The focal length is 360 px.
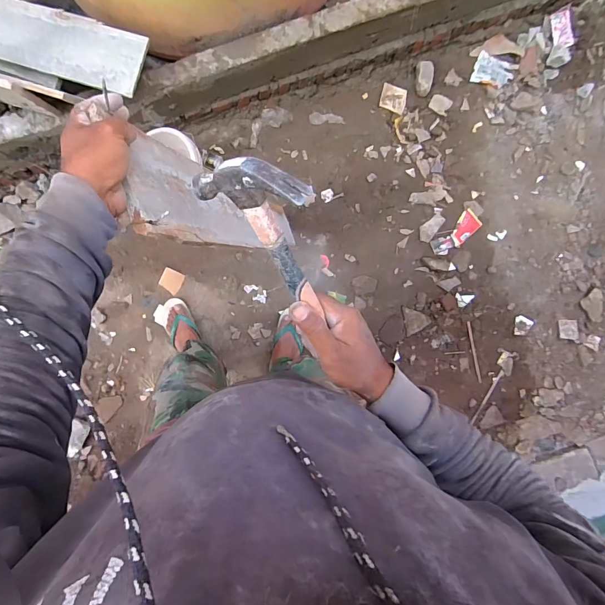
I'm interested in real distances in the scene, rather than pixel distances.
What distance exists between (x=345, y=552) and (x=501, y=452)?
0.294 metres

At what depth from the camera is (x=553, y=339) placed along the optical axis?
1.552 metres

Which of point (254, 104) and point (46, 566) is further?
point (254, 104)

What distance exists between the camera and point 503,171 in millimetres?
1476

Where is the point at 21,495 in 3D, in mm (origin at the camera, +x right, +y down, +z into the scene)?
(-200, 137, 249)

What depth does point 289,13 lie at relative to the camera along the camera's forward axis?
1.097 m

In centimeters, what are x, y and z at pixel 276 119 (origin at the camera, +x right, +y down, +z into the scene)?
(-10.4, -70.7, 138.5)

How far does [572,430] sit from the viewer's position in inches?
62.46

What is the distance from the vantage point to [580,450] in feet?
5.209

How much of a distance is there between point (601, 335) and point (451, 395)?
0.657 m

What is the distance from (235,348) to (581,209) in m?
1.480

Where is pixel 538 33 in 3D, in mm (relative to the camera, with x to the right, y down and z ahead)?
(903, -1037, 1438)

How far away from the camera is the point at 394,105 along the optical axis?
1.430m

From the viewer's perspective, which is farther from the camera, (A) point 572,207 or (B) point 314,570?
(A) point 572,207

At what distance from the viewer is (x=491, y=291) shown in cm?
151.8

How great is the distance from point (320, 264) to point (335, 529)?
1.255m

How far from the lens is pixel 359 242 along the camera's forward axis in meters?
1.451

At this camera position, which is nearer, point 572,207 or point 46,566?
point 46,566

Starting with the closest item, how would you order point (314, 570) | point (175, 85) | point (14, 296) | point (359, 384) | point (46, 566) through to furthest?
point (314, 570) → point (46, 566) → point (14, 296) → point (359, 384) → point (175, 85)

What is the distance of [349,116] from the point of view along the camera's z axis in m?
1.413

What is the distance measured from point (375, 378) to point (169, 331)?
1.102 meters

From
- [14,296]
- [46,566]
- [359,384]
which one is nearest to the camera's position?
[46,566]

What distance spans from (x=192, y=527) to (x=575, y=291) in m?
1.788
